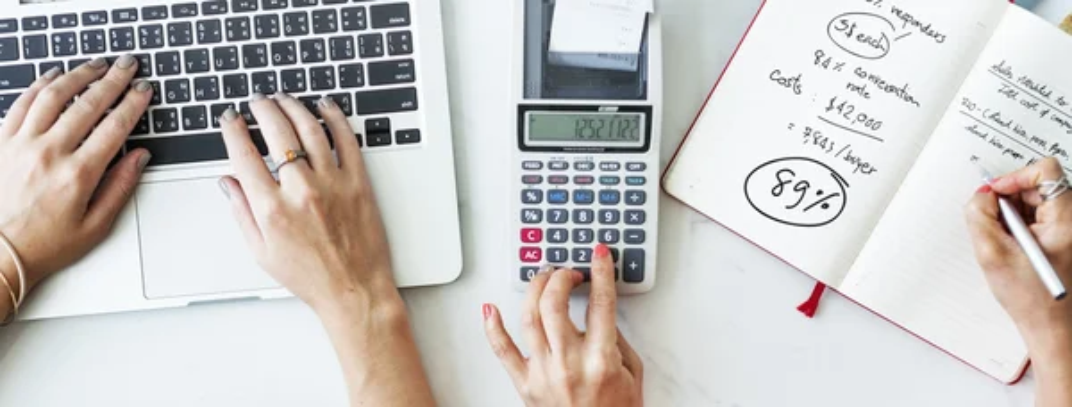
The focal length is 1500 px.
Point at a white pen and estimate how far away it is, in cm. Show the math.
Position in the image: (1028, 243)
Opposite edges: (979, 166), (1062, 299)
Apparent size = √((1062 - 979)² + (299 - 166)²) = 157 px
Actual size ≈ 9.6 cm
Distance from the camera = focal length × actual size / apparent size = 1500 × 9.6 / 157 = 91.7 cm
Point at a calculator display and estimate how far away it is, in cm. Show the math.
Position in the image: (586, 127)
Opposite edges: (529, 125), (642, 127)
Apparent size = √((642 - 529)² + (127 - 125)²) = 113 px
Actual size ≈ 7.3 cm
Distance from the camera = focal length × actual size / apparent size = 1500 × 7.3 / 113 = 96.9 cm
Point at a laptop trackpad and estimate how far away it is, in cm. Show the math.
Position in the image: (193, 241)
Opposite edges: (140, 186), (238, 290)
Apparent size = √((238 - 140)² + (290 - 186)²) = 143 px
Actual size ≈ 9.4 cm
Distance from the camera = focal length × actual size / apparent size = 1500 × 9.4 / 143 = 98.6 cm
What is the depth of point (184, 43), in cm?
98.7
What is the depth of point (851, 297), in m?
0.987
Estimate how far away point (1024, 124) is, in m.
0.969
